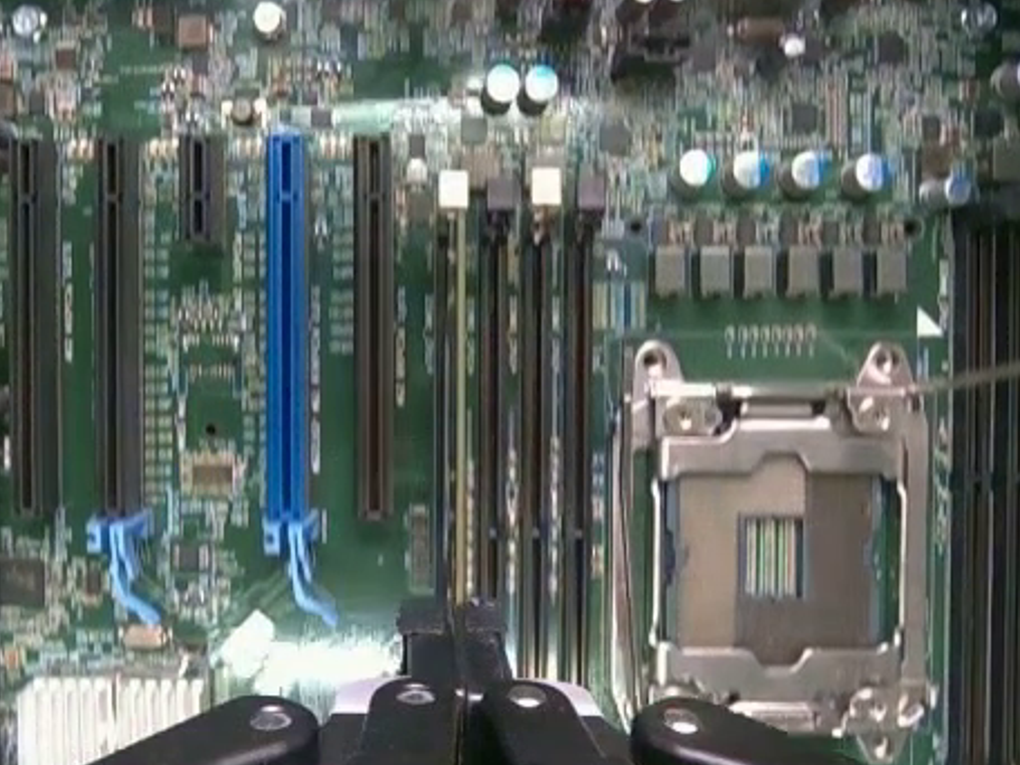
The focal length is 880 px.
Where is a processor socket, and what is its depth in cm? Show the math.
Pixel: (779, 497)
Edge pixels: (652, 551), (927, 554)
Span in the image = √((927 − 652)² + (554 − 551)²) = 275 px
Physical span ≈ 6.8 cm
Distance = focal length × physical span ÷ span in the image = 880 × 6.8 ÷ 275 = 21.8 cm
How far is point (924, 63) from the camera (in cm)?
21.4
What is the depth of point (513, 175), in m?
0.214
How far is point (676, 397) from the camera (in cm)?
21.1
